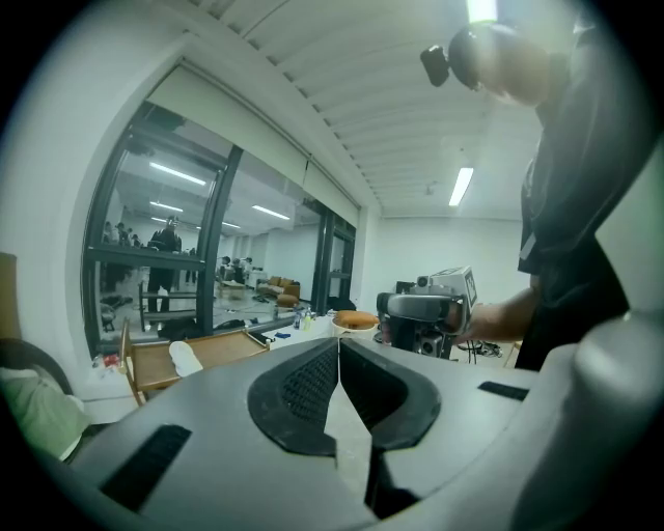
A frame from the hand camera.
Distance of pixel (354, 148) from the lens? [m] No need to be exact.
2.00 metres

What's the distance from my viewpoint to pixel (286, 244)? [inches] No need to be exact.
81 inches

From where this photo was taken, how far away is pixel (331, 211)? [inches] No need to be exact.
99 inches

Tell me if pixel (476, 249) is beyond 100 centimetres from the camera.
yes

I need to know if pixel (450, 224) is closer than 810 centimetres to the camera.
yes

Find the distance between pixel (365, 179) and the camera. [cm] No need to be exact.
278 centimetres

